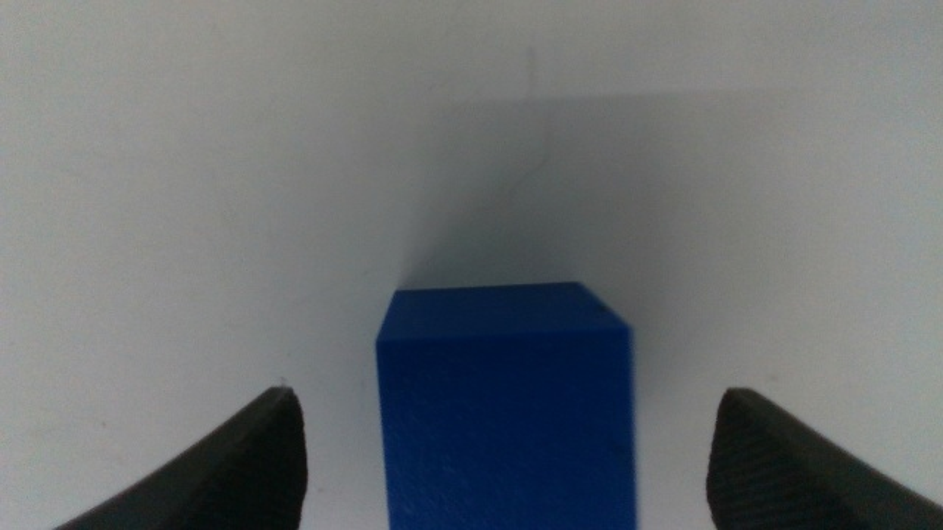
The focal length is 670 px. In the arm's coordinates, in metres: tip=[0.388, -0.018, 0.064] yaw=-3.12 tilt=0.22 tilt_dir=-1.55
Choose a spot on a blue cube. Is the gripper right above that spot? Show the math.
Blue cube: at (506, 358)
Where the gripper would land: (505, 417)
Gap right in the picture ≈ 0.000 m
Gap up in the picture ≈ 0.012 m
Picture right, in the arm's axes = (cos(yaw), sin(yaw)) = (cos(-3.12), sin(-3.12)) = (-1.000, -0.022)
Picture up, in the arm's axes = (-sin(yaw), cos(yaw)) = (0.022, -1.000)
Move = gap right × picture right + gap up × picture up = 0.000 × (-1.000, -0.022) + 0.012 × (0.022, -1.000) = (0.000, -0.012) m
Target = tip + move = (0.388, -0.018) + (0.000, -0.012) = (0.388, -0.030) m
Length of the move = √(0.000² + (-0.012)²) = 0.012 m
Lined up (within 0.02 m)? 0.012 < 0.02, so yes
